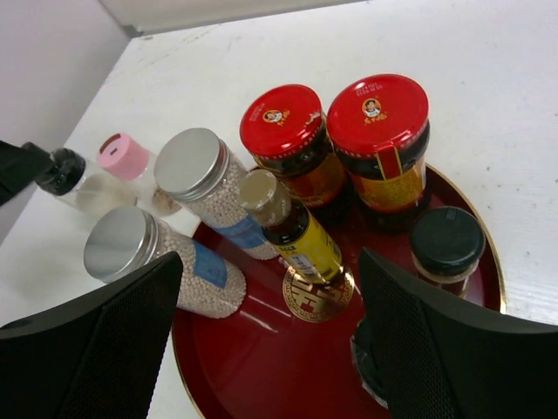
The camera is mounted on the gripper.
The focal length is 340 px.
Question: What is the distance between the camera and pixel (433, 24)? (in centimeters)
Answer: It's 42.2 centimetres away.

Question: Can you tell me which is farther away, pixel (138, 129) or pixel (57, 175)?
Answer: It's pixel (138, 129).

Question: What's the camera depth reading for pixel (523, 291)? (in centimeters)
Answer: Its depth is about 26.6 centimetres.

